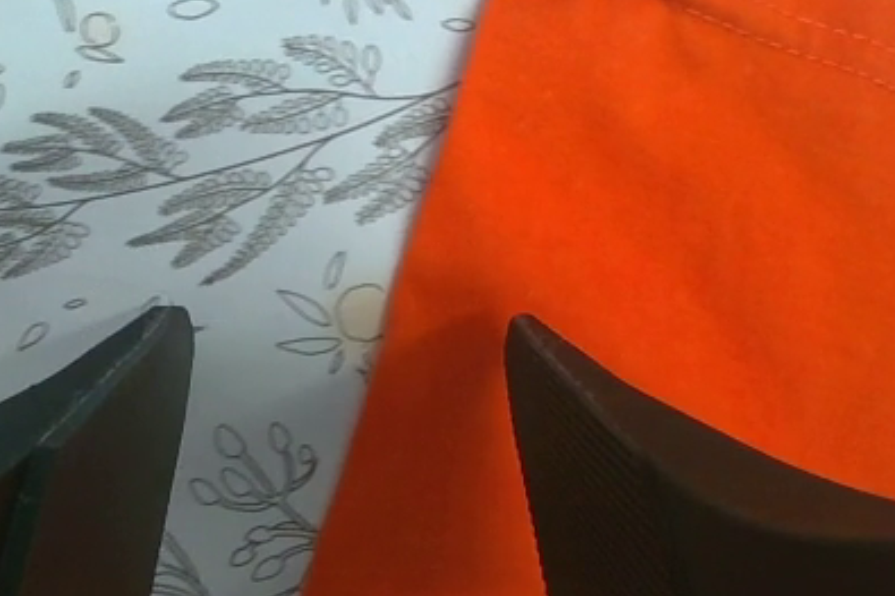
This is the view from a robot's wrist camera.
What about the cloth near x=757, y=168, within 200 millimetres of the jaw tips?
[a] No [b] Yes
[b]
